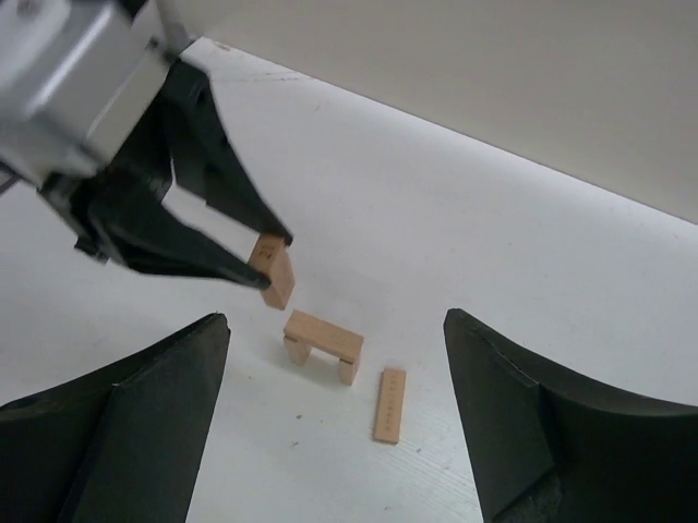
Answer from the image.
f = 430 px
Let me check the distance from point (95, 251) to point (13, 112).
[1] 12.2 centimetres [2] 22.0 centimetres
1

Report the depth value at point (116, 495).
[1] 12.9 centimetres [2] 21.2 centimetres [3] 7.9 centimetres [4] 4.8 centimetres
3

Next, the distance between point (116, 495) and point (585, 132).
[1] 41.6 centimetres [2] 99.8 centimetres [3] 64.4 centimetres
3

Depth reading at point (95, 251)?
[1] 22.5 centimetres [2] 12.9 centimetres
1

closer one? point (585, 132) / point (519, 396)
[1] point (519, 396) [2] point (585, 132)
1

